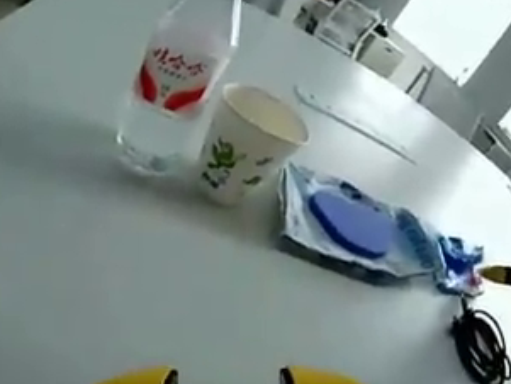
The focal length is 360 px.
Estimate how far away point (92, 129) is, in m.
0.28
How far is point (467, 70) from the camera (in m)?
2.71
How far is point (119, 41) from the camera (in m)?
0.41
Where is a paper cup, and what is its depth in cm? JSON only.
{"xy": [255, 131], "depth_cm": 23.6}
